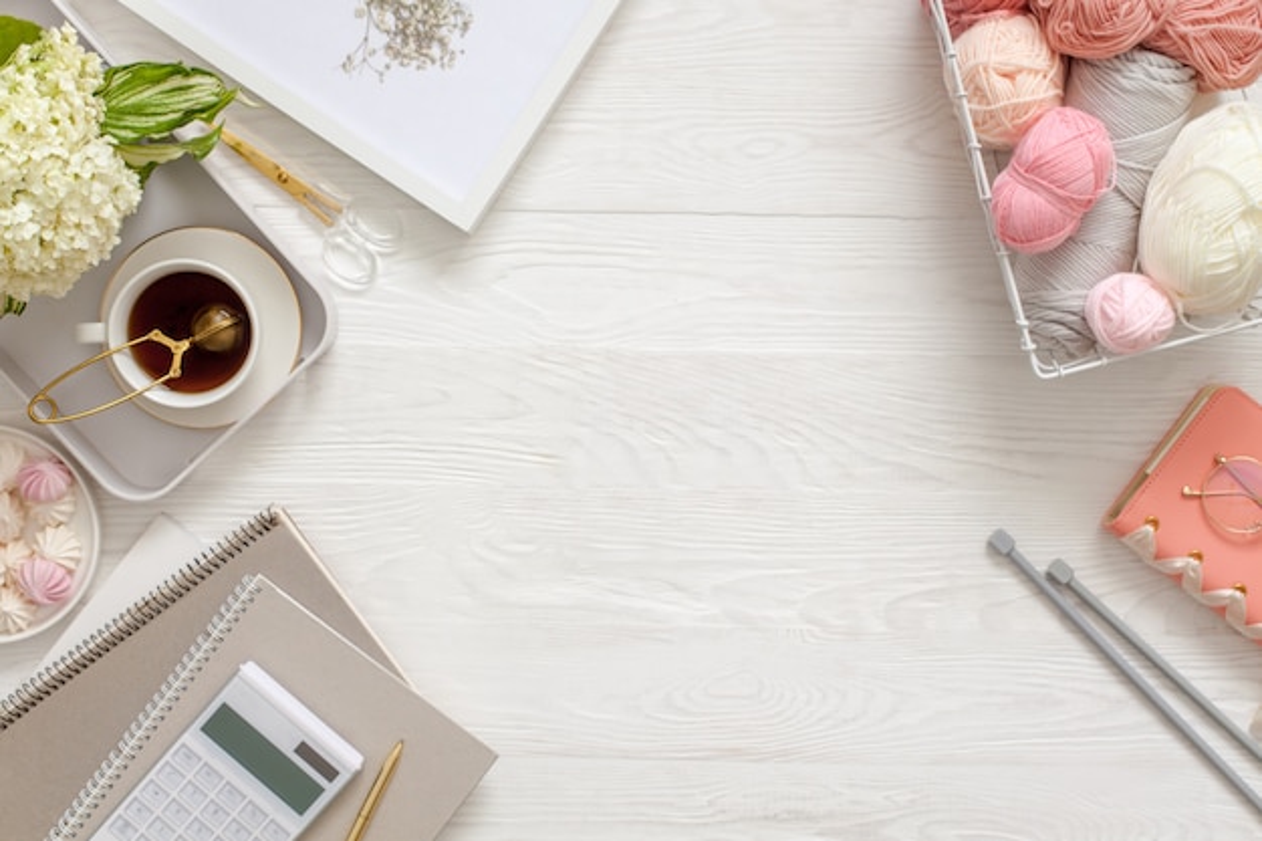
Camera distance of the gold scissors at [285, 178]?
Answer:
132.4 cm
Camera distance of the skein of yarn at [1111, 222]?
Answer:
125.5 cm
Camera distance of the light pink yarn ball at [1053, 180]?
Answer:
121.7 cm
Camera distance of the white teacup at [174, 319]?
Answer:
129.7 cm
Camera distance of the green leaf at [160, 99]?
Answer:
122.0 cm
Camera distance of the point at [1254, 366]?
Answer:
134.9 cm
